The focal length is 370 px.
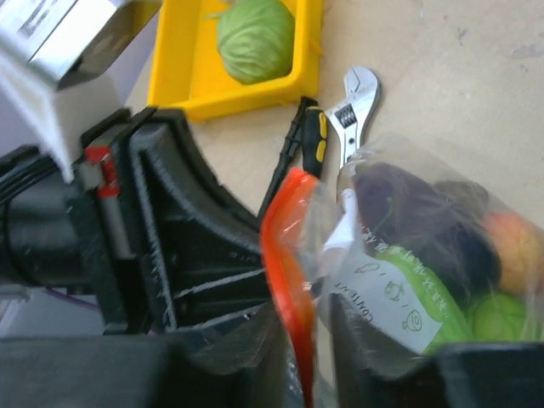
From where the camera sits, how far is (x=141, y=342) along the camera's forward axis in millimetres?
38

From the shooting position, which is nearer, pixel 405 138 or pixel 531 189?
pixel 531 189

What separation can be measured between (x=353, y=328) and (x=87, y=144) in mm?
117

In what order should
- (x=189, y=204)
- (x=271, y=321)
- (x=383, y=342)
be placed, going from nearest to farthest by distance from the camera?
(x=383, y=342)
(x=271, y=321)
(x=189, y=204)

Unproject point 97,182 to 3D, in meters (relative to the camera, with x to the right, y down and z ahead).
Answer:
(-0.064, -0.008, 0.143)

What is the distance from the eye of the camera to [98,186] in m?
0.146

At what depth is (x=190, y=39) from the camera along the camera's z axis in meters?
0.570

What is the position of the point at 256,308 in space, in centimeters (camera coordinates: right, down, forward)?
(-0.8, 5.5, 19.7)

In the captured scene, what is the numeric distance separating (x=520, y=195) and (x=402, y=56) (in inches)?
7.44

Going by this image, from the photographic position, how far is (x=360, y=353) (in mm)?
80

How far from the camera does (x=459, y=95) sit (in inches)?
13.41

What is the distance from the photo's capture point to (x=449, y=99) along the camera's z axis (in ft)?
1.136

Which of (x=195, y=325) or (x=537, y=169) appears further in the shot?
(x=537, y=169)

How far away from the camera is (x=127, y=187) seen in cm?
14.8

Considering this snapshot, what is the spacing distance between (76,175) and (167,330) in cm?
8.7

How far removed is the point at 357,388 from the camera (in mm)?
69

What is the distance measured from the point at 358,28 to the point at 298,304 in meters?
0.391

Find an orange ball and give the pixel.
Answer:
(520, 251)
